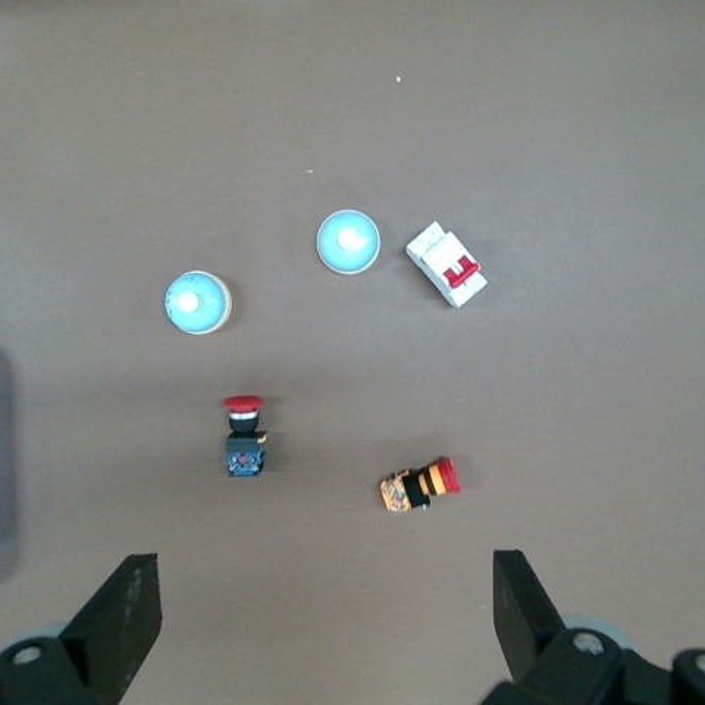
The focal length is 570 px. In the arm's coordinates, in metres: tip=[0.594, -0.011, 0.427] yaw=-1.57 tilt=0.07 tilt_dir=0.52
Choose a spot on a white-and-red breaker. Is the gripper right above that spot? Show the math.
White-and-red breaker: at (448, 265)
Where the gripper would land: (362, 388)
Gap right in the picture ≈ 0.080 m
Gap up in the picture ≈ 0.119 m
Picture right, in the arm's axes = (cos(yaw), sin(yaw)) = (cos(-1.57), sin(-1.57)) = (0.001, -1.000)
Picture up, in the arm's axes = (-sin(yaw), cos(yaw)) = (1.000, 0.001)
Move = gap right × picture right + gap up × picture up = 0.080 × (0.001, -1.000) + 0.119 × (1.000, 0.001) = (0.119, -0.080) m
New position = tip + move = (0.594, -0.011) + (0.119, -0.080) = (0.713, -0.091) m
Distance to move = √(0.119² + (-0.080)²) = 0.143 m
Lined up (within 0.02 m)? 0.143 ≥ 0.02, so no
